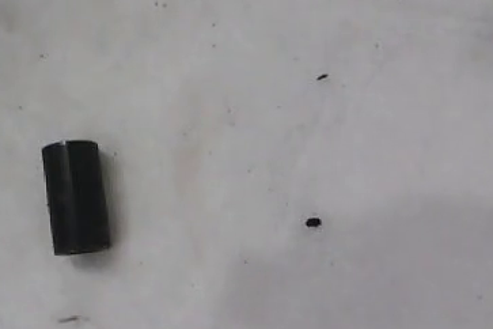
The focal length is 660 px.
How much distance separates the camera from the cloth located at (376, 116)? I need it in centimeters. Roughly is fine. Around 20 centimeters.
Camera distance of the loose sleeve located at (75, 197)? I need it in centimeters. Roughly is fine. Looks like 20 centimeters.
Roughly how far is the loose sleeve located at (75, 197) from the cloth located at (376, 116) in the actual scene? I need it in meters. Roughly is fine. Somewhere around 0.10 meters.
